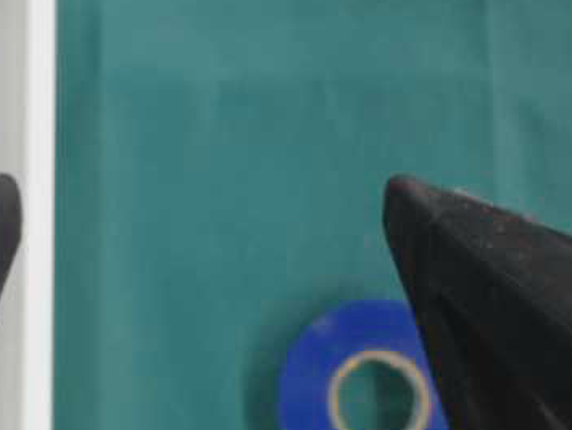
### For this image, determine the depth of point (374, 401). (in inches) A rough figure will do.
16

### Where along the depth axis is point (207, 400), counting from the camera in inches? A rough figure will do.
16

### What's the z-distance of point (530, 90) from the camera in inches? A rough figure will do.
17

